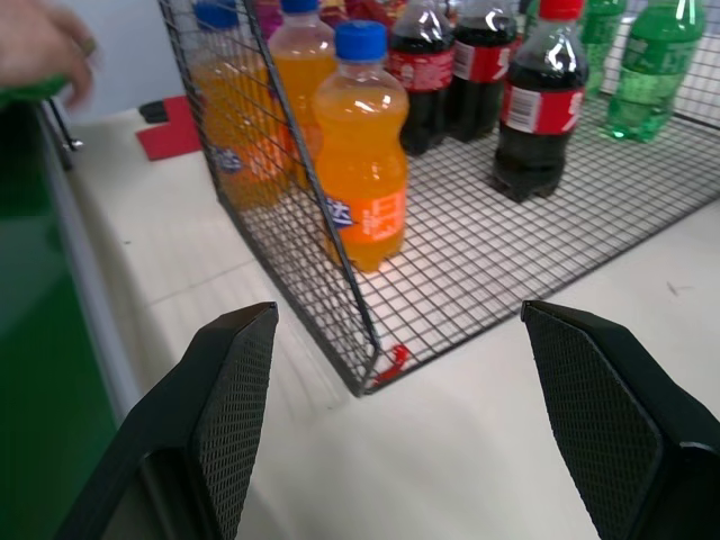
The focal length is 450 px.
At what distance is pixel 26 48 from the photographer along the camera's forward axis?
0.294 meters

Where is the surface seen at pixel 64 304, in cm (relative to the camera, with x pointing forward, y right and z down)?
(21.5, -14.3, 1.5)

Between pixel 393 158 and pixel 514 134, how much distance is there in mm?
127

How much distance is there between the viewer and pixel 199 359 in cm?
7.2

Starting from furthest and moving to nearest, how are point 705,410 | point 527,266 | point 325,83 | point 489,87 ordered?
point 489,87, point 527,266, point 325,83, point 705,410

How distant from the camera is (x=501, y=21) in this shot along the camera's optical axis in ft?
1.280

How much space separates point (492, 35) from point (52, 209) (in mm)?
374

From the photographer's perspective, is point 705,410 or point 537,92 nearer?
point 705,410

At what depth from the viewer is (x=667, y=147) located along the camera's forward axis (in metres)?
0.442

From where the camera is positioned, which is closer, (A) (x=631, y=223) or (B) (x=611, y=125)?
(A) (x=631, y=223)

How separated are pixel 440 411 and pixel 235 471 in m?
0.186

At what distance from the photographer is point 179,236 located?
370 millimetres

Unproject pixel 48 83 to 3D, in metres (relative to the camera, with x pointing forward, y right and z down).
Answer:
(0.315, -0.222, -0.136)

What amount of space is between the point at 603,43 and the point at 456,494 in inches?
19.60

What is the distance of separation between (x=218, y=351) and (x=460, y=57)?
0.409 m

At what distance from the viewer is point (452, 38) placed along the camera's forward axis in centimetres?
38.5

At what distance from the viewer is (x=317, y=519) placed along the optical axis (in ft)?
0.668

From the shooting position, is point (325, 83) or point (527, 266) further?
point (527, 266)

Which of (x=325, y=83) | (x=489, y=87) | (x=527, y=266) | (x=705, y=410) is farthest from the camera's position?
(x=489, y=87)

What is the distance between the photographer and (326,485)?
21.5 centimetres

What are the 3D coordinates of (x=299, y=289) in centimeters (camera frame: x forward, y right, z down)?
(31.9, -4.2, 1.2)

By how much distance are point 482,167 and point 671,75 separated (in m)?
0.187

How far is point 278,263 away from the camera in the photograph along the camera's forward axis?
0.340 m
